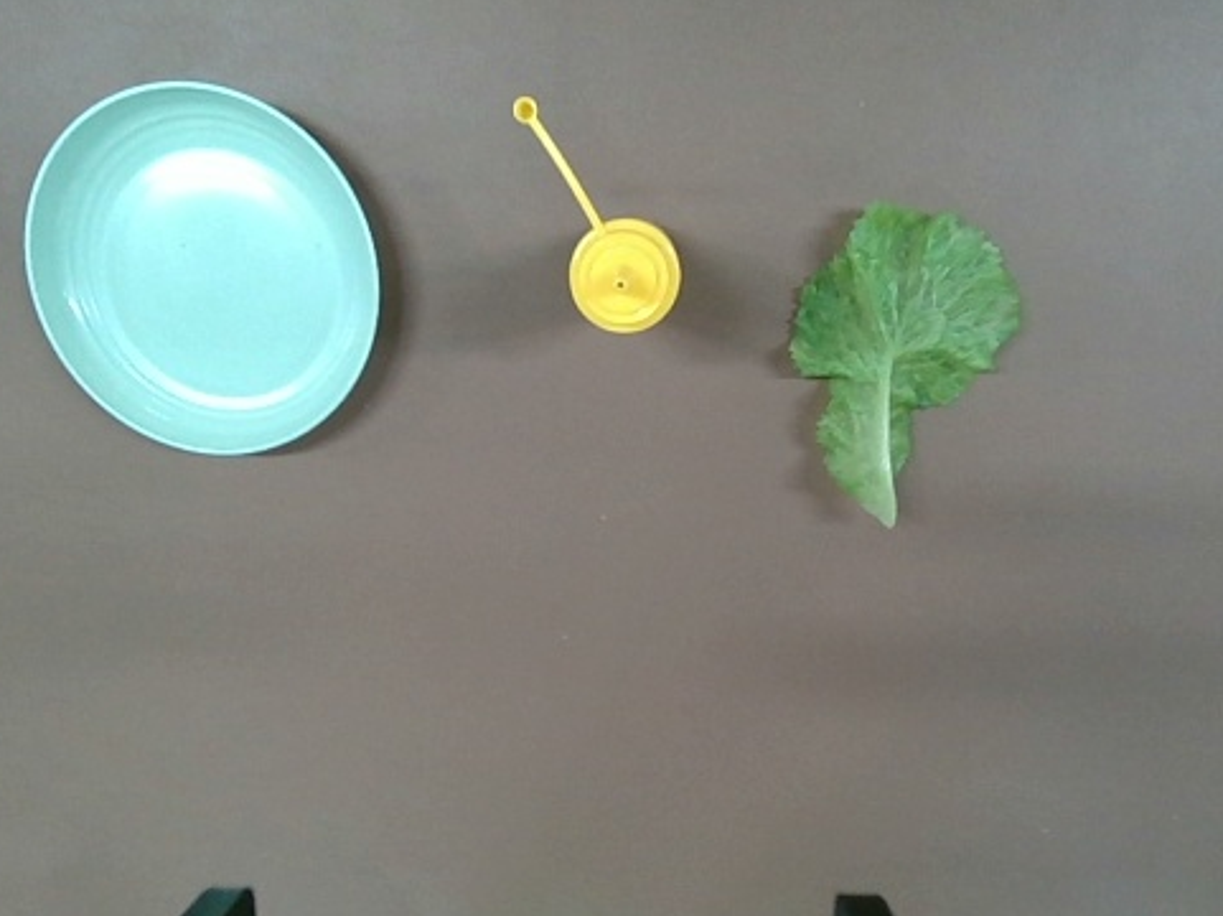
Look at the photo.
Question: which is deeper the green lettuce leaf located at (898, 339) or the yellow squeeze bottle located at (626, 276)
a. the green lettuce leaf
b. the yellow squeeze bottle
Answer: a.

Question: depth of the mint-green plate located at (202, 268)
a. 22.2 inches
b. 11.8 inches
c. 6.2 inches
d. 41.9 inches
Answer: a.

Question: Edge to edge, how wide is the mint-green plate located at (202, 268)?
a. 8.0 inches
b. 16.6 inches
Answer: a.

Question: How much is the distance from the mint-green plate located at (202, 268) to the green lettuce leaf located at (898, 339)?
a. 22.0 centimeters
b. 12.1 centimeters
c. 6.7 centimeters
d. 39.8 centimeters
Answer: d.

